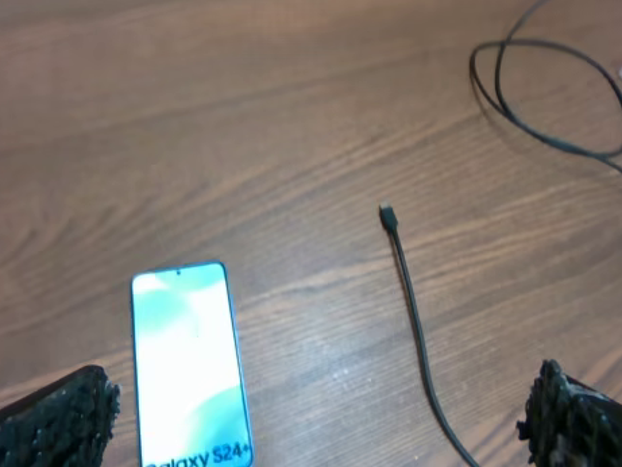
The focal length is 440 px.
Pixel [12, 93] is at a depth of 17.0in.
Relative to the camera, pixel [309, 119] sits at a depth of 18.0in.
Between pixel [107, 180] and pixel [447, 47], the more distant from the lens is pixel [447, 47].
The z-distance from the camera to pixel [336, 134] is 17.8in.
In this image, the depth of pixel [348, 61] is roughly 19.8in.
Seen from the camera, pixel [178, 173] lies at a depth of 16.1in.
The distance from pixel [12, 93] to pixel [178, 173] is 7.2in.
